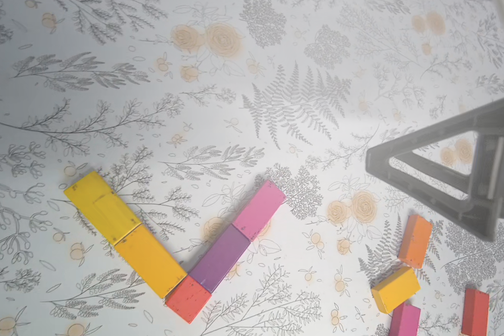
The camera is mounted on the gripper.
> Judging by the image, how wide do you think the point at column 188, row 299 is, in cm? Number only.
3.1
